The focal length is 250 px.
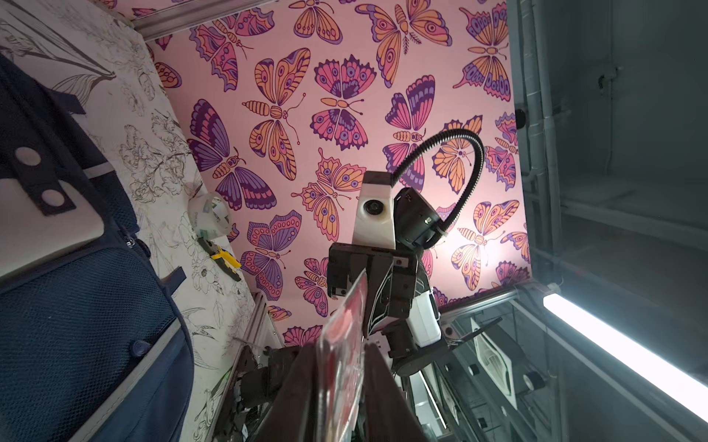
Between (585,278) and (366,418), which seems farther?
(585,278)

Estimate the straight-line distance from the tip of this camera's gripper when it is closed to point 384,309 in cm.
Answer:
18.9

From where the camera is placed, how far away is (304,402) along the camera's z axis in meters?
0.07

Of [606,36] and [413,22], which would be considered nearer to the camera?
[413,22]

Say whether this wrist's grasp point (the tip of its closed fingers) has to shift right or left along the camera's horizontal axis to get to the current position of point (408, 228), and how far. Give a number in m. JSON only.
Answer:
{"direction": "right", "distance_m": 0.093}

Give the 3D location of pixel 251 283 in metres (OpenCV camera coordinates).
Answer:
(-0.290, 0.209, 0.814)

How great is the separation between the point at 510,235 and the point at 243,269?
902 mm

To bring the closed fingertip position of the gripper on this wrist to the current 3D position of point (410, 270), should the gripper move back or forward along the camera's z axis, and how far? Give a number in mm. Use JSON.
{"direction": "forward", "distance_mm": 193}

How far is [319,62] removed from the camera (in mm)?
674

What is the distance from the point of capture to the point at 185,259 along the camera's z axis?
19.58 inches

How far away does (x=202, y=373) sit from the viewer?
44.8cm

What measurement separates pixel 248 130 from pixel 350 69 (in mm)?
326

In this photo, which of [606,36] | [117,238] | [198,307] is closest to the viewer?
[117,238]

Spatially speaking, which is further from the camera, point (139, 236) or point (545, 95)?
point (545, 95)

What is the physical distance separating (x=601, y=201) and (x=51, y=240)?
2869 millimetres

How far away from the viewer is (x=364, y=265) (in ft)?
0.85

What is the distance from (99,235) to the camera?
0.768 ft

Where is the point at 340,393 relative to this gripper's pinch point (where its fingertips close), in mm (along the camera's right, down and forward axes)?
(1, 2, -15)

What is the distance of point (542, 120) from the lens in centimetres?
198.1

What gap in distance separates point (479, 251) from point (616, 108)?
216.4 cm

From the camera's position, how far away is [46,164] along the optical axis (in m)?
0.21

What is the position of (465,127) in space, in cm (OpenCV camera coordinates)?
(37.9, -25.1, 75.2)

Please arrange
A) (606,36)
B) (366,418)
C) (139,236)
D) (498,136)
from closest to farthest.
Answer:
(366,418), (139,236), (498,136), (606,36)

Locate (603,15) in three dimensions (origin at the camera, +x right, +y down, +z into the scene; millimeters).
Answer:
(1954, -1384, 1841)

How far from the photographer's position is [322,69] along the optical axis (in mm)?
679

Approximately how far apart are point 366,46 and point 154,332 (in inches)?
28.88

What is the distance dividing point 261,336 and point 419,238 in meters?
0.59
